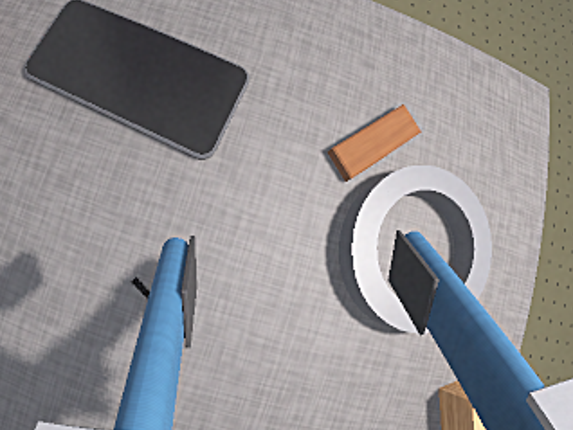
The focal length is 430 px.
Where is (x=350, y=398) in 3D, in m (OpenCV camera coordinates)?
(0.046, 0.123, 0.273)

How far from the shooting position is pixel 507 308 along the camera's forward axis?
310 millimetres

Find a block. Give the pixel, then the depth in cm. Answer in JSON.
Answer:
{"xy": [373, 143], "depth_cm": 28.4}

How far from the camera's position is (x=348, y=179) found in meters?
0.28

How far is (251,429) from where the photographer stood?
10.06 inches

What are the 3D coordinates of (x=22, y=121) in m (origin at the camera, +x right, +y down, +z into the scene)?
(-0.172, -0.059, 0.242)

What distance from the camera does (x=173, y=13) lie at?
0.28 metres

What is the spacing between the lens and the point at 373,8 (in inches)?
12.39

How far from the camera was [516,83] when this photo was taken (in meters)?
0.34

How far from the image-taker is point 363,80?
0.30 meters

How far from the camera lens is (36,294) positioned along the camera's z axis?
0.23 m

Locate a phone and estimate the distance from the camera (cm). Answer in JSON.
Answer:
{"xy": [139, 76], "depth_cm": 25.6}
